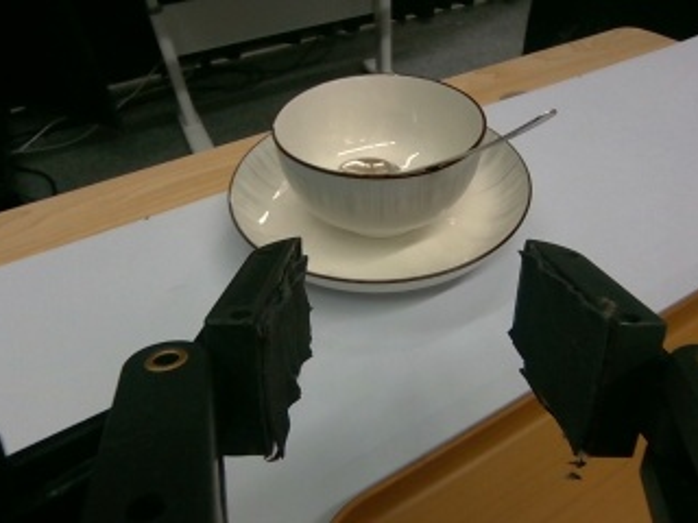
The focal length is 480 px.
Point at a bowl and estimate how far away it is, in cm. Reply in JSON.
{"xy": [398, 118], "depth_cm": 30.3}
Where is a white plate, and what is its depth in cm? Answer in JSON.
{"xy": [356, 264], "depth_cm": 27.5}
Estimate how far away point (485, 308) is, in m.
0.256
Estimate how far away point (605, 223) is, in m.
0.299
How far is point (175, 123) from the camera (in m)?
1.698
